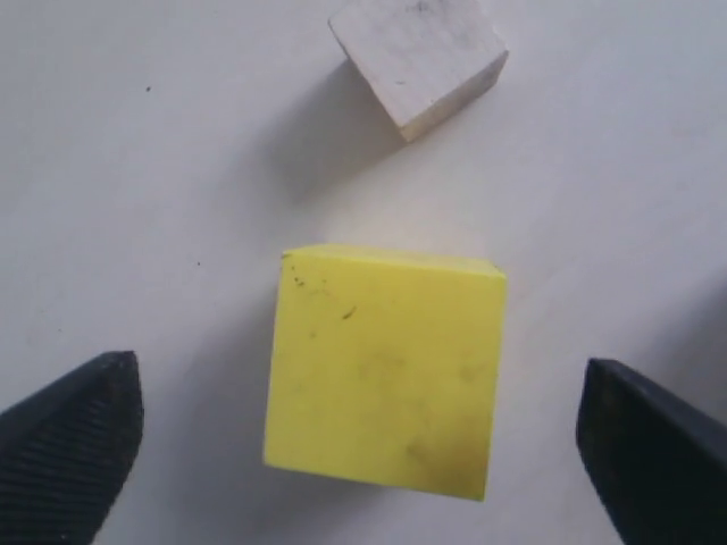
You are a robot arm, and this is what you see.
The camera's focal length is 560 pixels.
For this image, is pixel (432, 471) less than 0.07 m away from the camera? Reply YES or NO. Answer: NO
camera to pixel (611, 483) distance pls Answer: 0.107 m
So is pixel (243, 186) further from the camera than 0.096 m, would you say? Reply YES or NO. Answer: YES
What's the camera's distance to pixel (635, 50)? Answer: 0.189 m
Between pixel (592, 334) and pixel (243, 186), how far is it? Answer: 0.136 m
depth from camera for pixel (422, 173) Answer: 0.200 m
